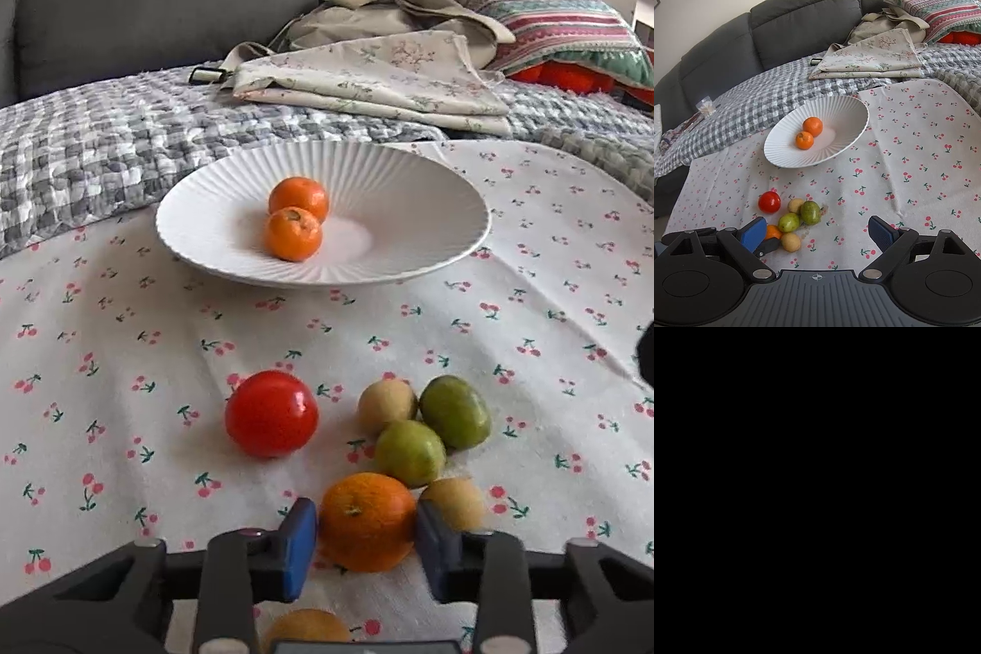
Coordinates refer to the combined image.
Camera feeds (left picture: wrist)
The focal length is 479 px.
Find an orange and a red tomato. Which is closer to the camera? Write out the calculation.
Orange: pixel (367, 522), depth ≈ 14.2 cm
Red tomato: pixel (272, 413), depth ≈ 19.2 cm
Compare the depths: 14.2 < 19.2
Answer: orange
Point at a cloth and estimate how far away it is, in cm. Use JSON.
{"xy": [563, 480], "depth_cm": 20.2}
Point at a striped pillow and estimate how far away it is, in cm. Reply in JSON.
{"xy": [549, 18], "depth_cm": 51.2}
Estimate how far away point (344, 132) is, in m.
0.407
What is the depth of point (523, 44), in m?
0.524
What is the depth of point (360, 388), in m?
0.236
